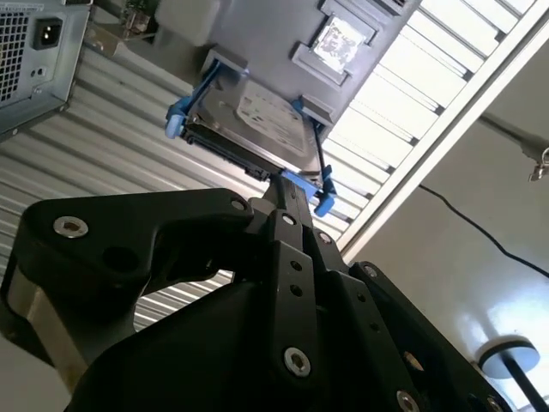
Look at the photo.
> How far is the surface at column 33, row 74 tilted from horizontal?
90°
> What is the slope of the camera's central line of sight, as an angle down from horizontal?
58°
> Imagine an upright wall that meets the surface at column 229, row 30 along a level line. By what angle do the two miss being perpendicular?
1°
